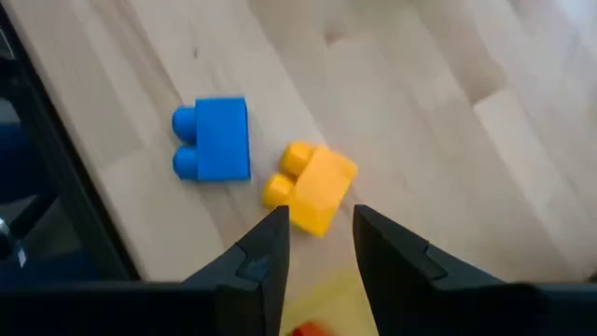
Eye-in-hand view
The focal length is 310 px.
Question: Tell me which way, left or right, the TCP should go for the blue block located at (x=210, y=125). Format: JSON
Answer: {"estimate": "left"}

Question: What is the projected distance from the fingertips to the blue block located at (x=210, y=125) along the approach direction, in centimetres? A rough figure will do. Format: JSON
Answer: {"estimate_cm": 13}

